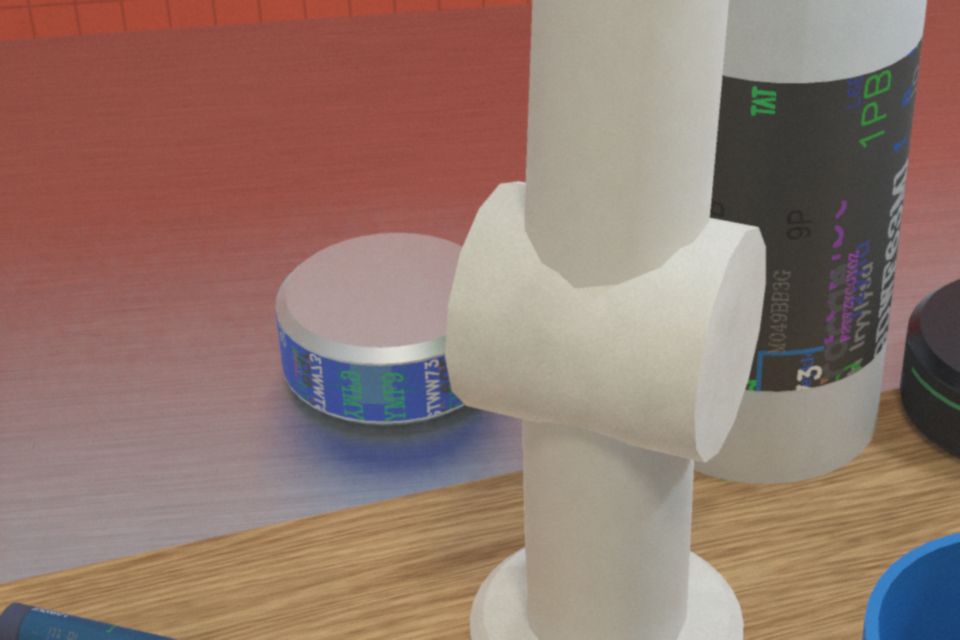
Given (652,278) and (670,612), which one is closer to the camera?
(652,278)

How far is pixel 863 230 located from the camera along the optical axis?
0.577 meters

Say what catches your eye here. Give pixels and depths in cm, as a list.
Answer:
- can (371, 328): 65.3 cm

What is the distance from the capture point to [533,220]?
1.467 ft

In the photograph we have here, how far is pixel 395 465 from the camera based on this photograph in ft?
2.111

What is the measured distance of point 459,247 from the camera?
27.38 inches

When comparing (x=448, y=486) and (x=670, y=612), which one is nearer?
(x=670, y=612)

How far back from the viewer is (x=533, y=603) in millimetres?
515

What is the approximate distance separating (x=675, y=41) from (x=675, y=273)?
0.190 ft

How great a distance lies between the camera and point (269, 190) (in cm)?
80.5

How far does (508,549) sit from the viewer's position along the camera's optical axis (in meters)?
0.604

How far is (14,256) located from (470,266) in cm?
37.0

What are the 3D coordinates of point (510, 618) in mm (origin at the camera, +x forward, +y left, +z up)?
(527, -9, -87)

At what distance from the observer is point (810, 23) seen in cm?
52.8

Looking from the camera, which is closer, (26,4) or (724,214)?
(724,214)

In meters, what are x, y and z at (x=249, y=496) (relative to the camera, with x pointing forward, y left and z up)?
(0.632, 0.080, -0.062)

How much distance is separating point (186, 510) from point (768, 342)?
20.7 centimetres

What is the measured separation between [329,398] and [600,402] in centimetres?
22.7
